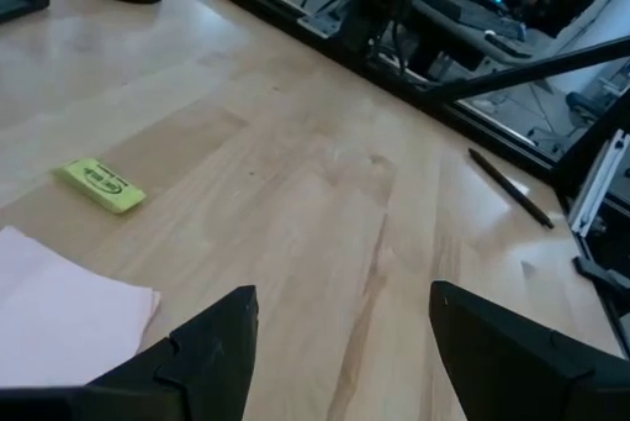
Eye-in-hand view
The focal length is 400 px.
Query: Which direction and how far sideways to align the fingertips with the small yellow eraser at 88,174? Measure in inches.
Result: left 5.2
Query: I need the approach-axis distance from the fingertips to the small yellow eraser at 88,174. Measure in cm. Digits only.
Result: 12.2
